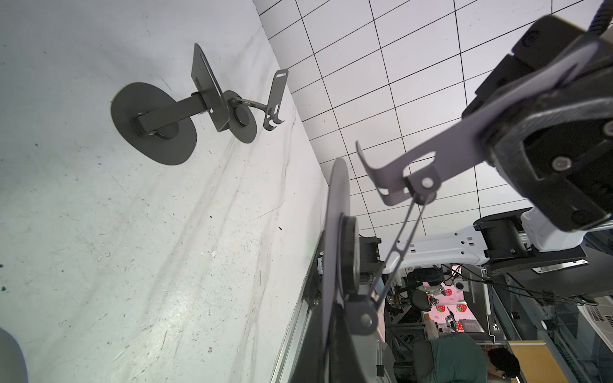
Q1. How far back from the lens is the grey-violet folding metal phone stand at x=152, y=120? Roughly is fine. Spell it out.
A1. twenty-one centimetres

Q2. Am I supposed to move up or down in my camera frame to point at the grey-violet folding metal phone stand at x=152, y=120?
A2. up

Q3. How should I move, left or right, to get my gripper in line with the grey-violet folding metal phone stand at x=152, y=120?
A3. left

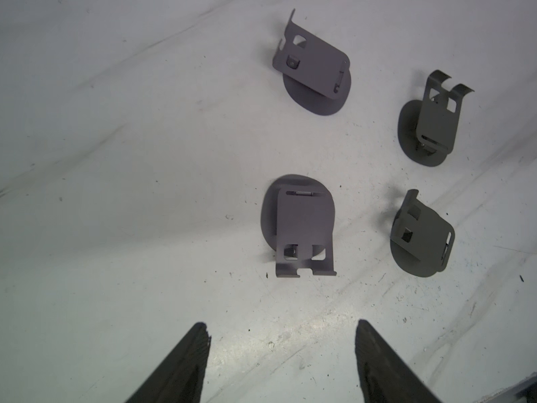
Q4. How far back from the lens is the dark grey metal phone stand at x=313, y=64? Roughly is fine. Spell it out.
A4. twenty-four centimetres

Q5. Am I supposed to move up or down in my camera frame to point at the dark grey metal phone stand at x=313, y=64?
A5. up

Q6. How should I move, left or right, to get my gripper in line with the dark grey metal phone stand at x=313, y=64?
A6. right

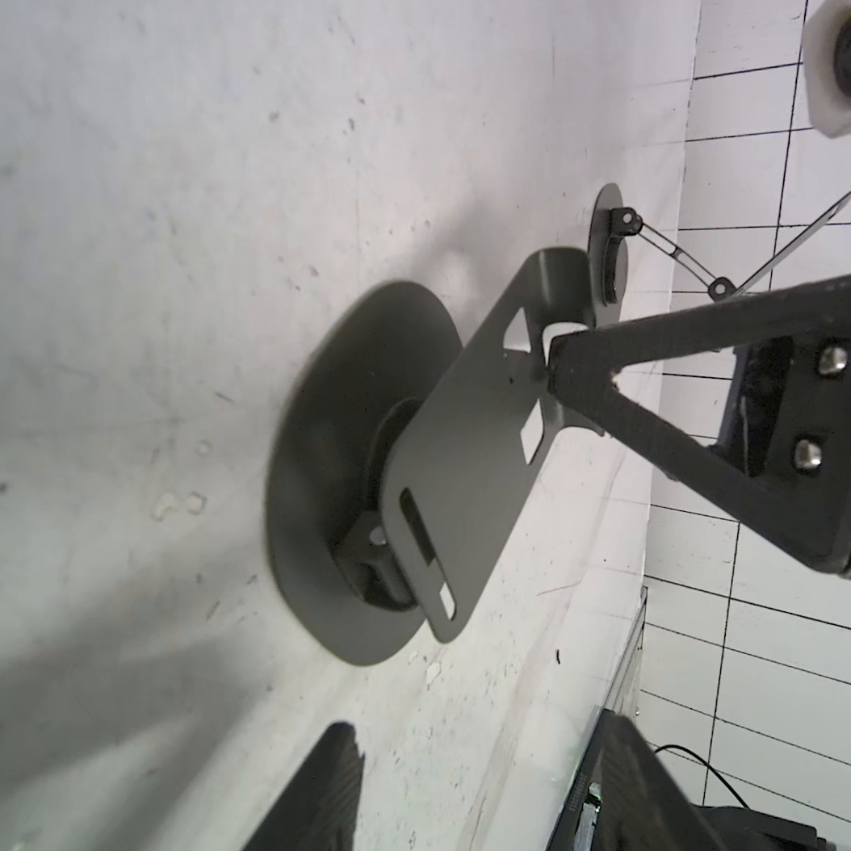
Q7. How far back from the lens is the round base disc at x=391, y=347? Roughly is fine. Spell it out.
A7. twelve centimetres

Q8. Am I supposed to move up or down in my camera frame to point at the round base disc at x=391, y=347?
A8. up

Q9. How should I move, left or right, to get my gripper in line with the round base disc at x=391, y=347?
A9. left

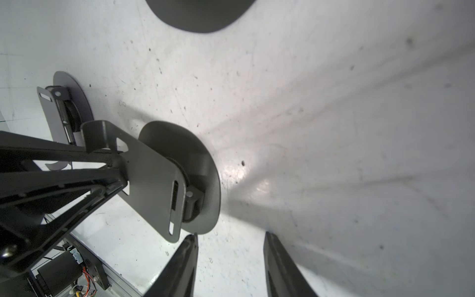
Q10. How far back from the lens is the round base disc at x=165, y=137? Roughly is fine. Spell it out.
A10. eleven centimetres

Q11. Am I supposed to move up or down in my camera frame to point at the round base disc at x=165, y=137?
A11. up

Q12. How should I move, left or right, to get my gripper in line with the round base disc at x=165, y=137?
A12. left

